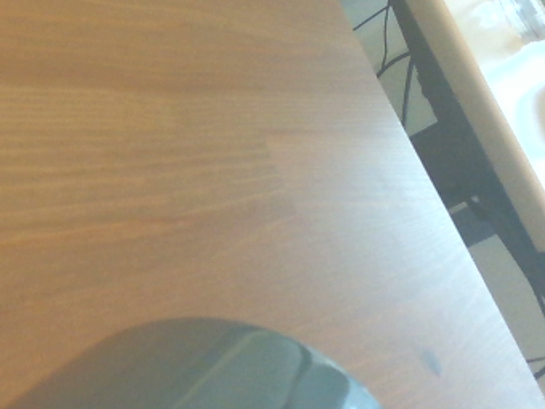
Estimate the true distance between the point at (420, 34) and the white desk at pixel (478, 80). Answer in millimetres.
64 millimeters

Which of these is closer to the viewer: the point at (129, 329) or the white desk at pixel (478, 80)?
the point at (129, 329)

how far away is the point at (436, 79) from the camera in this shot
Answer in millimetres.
780 millimeters

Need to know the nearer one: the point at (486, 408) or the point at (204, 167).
the point at (204, 167)

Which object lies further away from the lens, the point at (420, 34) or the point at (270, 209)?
the point at (420, 34)

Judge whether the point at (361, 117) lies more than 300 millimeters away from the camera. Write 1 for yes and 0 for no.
1

